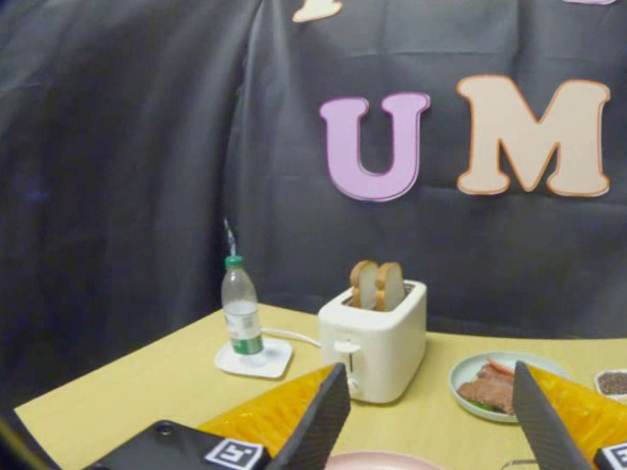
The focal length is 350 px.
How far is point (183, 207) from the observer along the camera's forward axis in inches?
38.96

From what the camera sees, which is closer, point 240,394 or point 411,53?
point 240,394

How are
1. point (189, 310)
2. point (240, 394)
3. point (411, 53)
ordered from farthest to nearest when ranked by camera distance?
point (189, 310)
point (411, 53)
point (240, 394)

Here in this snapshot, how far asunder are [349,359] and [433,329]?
0.398m

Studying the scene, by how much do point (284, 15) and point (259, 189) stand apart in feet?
2.082

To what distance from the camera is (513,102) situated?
1.991ft

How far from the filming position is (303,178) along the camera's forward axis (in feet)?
2.999

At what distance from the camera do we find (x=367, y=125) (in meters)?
0.804

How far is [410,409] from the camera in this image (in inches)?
17.82

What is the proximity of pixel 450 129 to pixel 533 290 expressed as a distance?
0.457 meters

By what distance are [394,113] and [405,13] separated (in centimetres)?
32.9

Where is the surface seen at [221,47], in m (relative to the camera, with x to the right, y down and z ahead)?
(-0.361, -0.659, 0.948)

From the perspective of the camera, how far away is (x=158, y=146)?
0.913 metres

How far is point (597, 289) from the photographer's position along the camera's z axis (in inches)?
22.00

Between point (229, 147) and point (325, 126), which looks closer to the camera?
point (325, 126)

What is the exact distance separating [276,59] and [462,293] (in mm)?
907

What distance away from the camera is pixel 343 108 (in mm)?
827

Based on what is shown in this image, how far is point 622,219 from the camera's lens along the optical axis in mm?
511

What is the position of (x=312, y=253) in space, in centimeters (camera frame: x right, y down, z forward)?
(-0.3, 5.4, 93.0)

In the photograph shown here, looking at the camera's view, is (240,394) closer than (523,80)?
Yes

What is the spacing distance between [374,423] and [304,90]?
0.890 metres

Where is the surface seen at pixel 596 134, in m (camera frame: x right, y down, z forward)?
(0.562, -0.251, 0.517)

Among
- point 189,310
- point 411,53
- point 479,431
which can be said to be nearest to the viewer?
point 479,431
